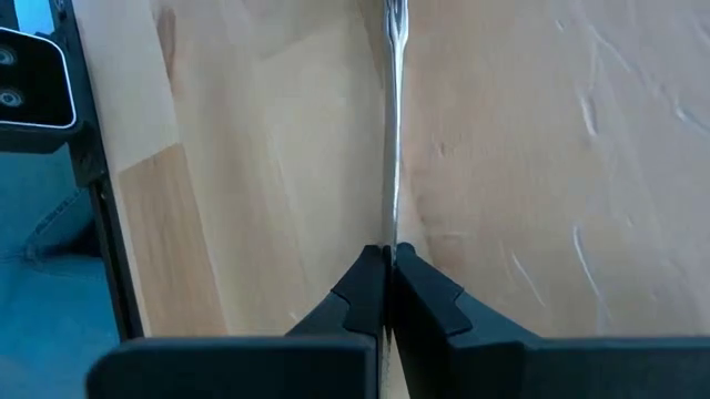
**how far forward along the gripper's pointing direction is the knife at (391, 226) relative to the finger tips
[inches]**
0.4 inches.

